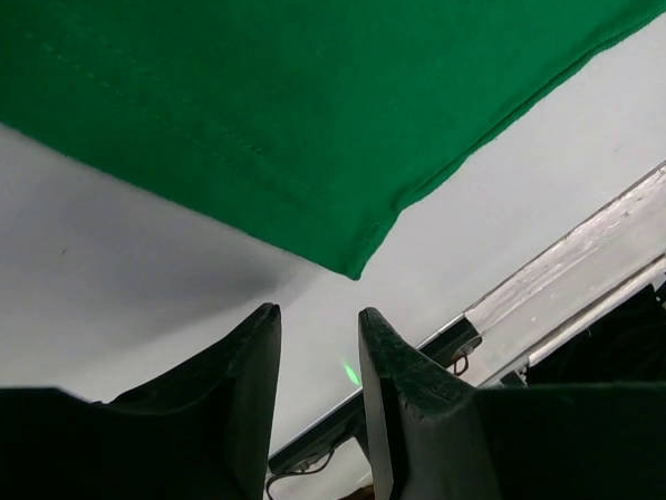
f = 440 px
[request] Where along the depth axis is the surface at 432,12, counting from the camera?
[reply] 0.095 m
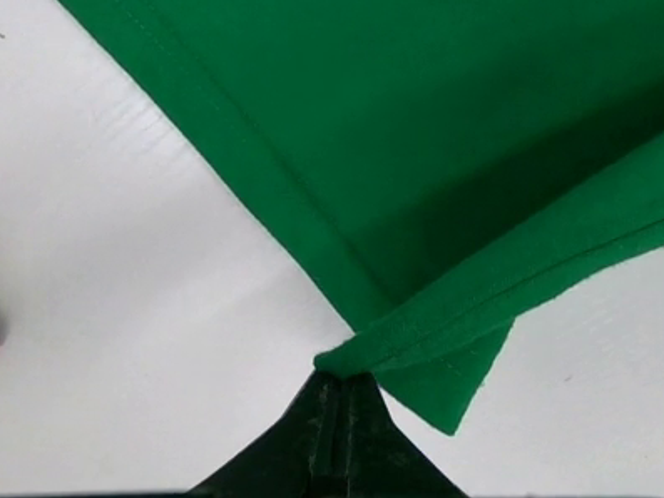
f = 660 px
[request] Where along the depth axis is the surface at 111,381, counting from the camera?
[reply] 0.262 m
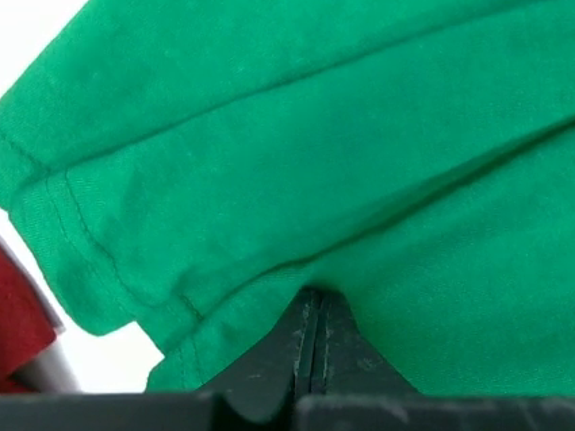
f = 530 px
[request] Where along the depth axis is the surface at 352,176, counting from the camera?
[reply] 0.121 m
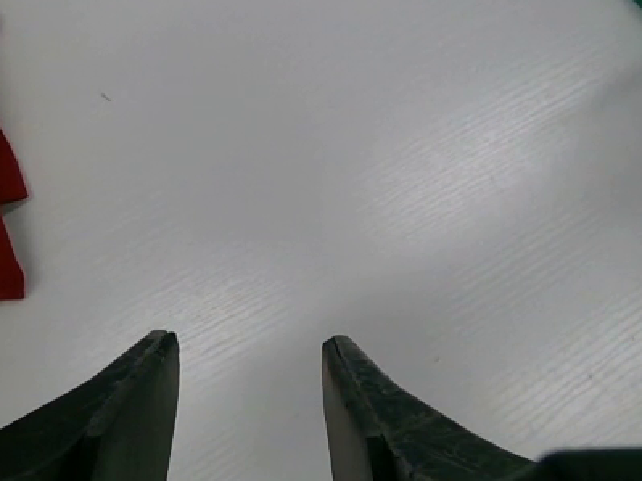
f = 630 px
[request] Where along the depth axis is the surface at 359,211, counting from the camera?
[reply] 0.344 m
